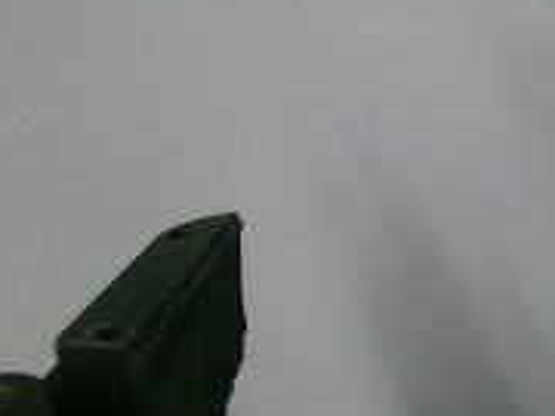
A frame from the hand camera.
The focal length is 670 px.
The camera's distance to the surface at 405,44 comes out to 17.4 cm.
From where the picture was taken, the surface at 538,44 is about 16.2 cm away.
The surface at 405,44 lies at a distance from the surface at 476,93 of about 2.4 cm.
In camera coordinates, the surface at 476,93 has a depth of 16.3 cm.
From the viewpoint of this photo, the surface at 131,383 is 6.7 cm away.
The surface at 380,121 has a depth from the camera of 16.9 cm.
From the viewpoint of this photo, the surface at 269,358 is 15.8 cm away.
